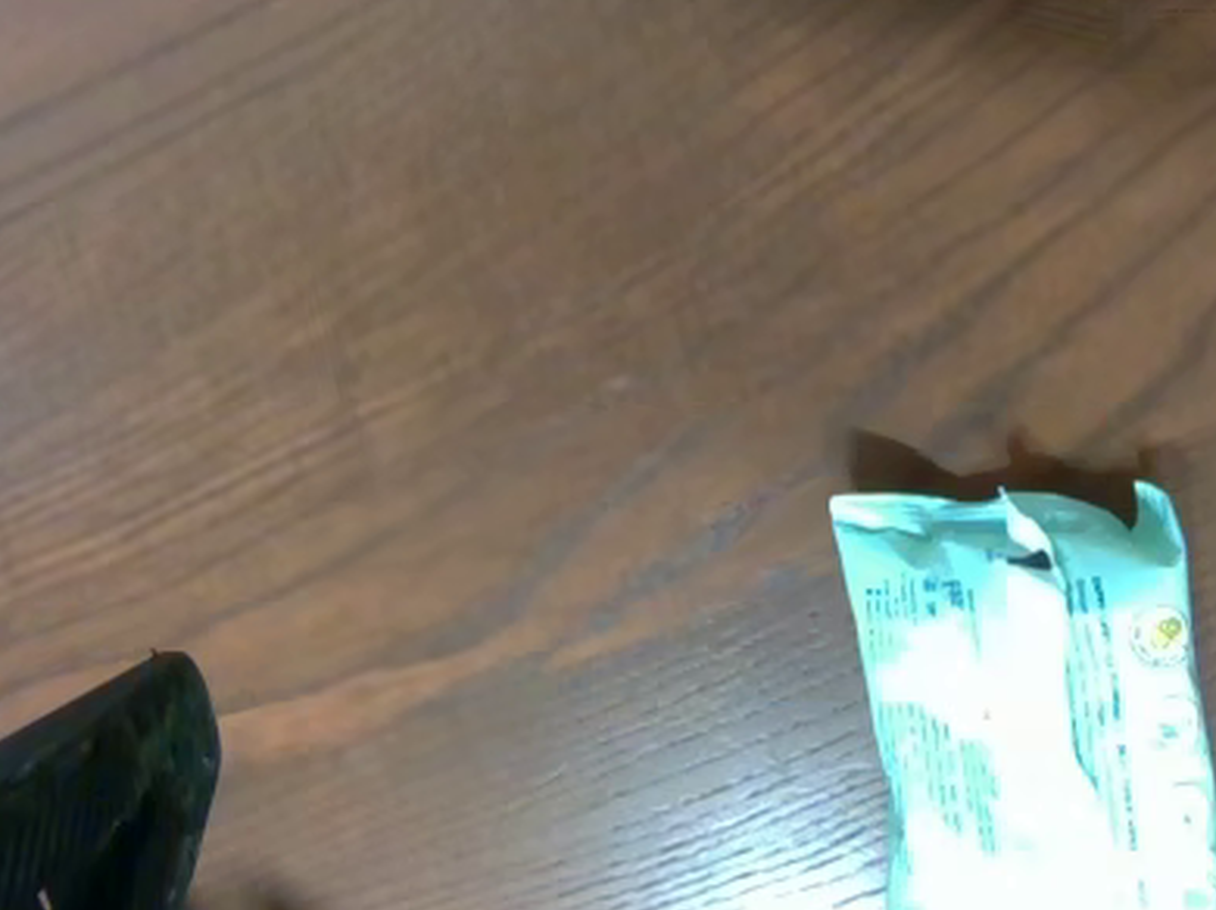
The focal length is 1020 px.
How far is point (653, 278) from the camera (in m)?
0.271
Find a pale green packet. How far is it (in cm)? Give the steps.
Position in the image: (1024, 609)
Opposite edges: (876, 733), (1194, 687)
Size in the image = sqrt((1194 - 876)^2 + (733 - 687)^2) = 321 px
Real size: about 6.8 cm
Distance from the camera = focal length * real size / size in the image = 1020 * 6.8 / 321 = 21.6 cm
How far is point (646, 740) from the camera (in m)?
0.267
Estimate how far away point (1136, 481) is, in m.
0.237
